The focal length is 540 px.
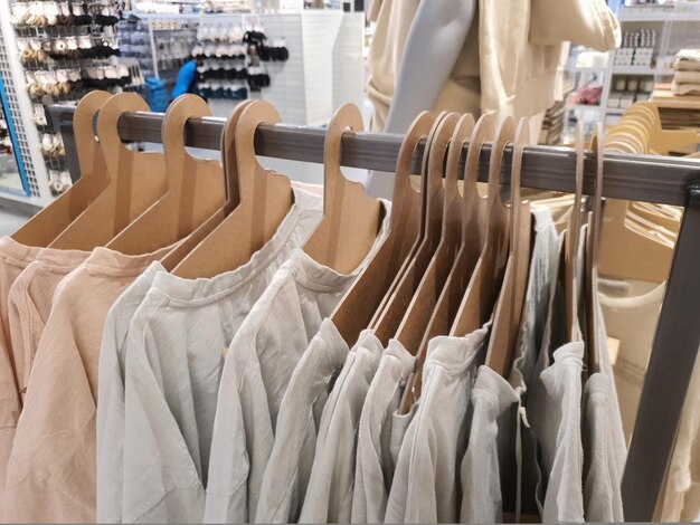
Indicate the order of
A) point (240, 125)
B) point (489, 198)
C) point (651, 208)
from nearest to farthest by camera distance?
point (489, 198), point (240, 125), point (651, 208)

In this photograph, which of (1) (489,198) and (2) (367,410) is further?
(1) (489,198)

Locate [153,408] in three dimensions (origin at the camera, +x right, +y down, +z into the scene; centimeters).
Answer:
(-22, 16, 60)

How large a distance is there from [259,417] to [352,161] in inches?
14.1

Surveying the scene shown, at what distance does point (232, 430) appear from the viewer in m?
0.55

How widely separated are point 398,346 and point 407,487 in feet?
0.42

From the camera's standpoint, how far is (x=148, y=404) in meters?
0.60

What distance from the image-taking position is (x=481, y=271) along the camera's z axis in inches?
24.3

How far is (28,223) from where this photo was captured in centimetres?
82

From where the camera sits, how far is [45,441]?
0.66 metres

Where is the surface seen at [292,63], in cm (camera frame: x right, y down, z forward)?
(-62, -213, 571)

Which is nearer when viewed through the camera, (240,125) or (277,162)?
(240,125)

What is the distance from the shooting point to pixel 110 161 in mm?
857

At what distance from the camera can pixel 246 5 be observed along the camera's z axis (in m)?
5.67

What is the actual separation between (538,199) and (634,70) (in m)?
2.11

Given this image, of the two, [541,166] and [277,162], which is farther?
[277,162]

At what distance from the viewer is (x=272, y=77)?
5.87 metres

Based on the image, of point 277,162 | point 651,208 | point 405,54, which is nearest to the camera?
point 405,54

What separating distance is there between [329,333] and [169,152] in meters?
0.41

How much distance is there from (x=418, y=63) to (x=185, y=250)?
618mm

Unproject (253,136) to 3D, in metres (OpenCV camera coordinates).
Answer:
(-0.14, -0.18, 0.77)

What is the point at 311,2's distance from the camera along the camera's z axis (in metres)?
5.66

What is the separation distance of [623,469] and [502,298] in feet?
1.05
